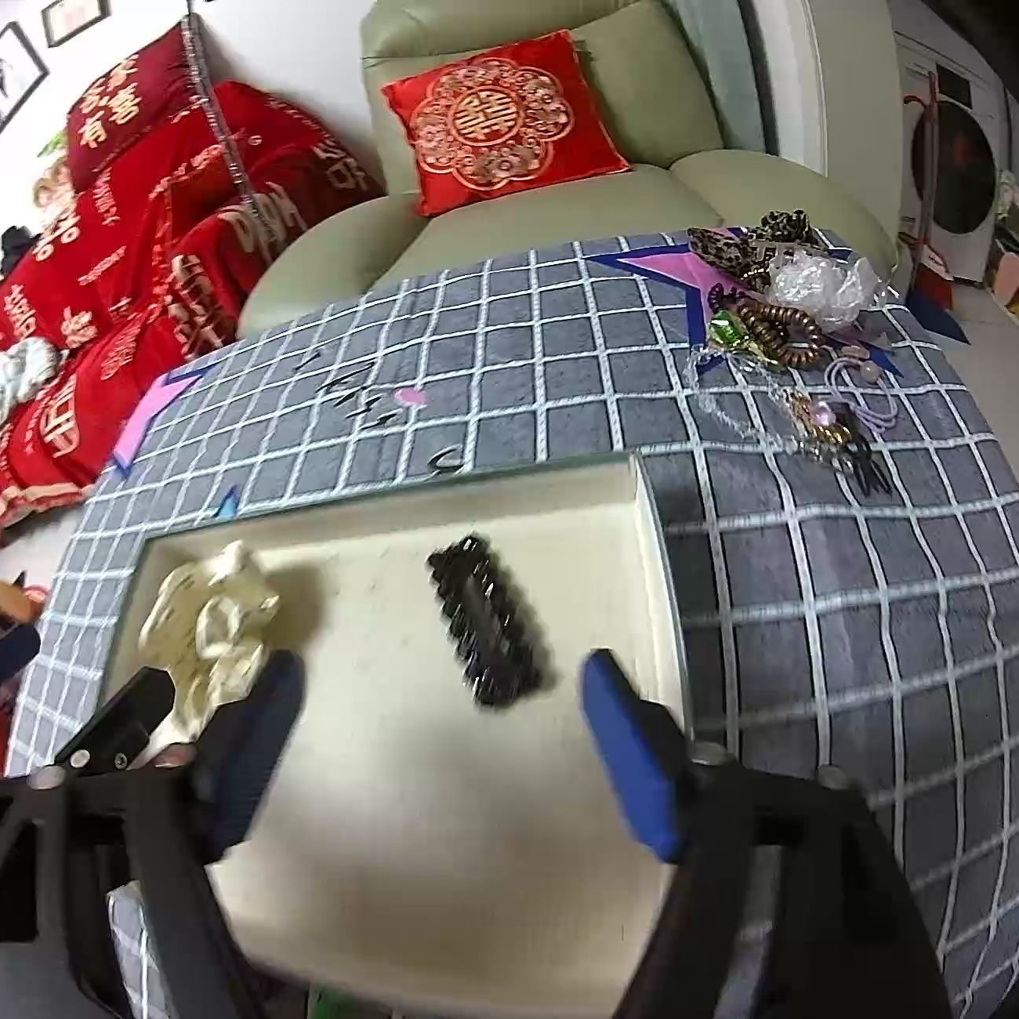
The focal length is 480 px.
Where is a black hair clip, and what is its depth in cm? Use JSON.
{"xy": [488, 632], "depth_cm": 19.2}
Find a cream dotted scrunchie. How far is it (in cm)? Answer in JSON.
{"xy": [218, 620], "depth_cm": 21.0}
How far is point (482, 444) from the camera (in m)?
0.258
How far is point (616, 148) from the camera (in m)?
0.636
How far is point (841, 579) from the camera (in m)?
0.151
